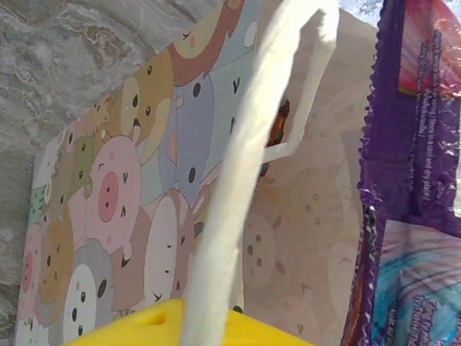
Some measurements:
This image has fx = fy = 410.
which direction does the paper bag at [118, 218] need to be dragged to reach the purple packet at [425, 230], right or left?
right
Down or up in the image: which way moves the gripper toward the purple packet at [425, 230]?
up
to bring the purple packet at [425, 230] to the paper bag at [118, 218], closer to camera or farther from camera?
farther
